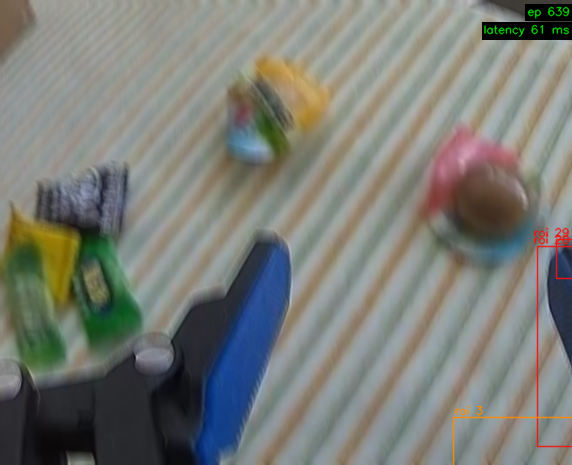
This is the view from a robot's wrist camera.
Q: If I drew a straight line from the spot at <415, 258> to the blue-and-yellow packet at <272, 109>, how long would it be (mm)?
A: I'd say 72 mm.
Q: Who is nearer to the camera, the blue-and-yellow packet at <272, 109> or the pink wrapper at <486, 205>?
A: That's the pink wrapper.
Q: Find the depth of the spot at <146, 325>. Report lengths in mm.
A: Its depth is about 183 mm.
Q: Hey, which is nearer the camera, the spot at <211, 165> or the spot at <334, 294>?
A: The spot at <334, 294>.
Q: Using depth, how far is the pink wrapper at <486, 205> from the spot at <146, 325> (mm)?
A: ~121 mm
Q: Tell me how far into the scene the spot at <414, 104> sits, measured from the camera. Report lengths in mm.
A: It's 192 mm away.
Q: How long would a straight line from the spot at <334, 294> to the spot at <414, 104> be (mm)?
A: Approximately 78 mm.
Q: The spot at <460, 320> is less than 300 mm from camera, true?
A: yes
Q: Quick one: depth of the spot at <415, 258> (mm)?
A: Close to 168 mm.
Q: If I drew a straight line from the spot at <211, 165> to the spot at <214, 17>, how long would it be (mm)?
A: Best guess: 82 mm.
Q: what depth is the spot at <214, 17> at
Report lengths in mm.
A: It's roughly 238 mm from the lens.
